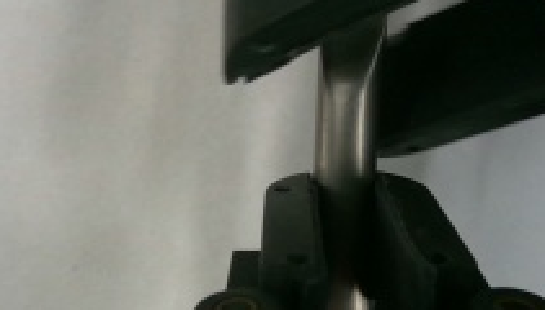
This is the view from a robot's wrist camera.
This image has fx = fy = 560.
Q: Which object lies further away from the lens, the spot at pixel <99, 288> or the spot at pixel <432, 94>?
A: The spot at pixel <99, 288>
Q: Seen from the camera, which is farther off, the spot at pixel <287, 158> or the spot at pixel <318, 184>?
A: The spot at pixel <287, 158>
Q: How far apart are the spot at pixel <99, 288> and the spot at pixel <502, 215> in real space, point to point?
A: 4.5 inches
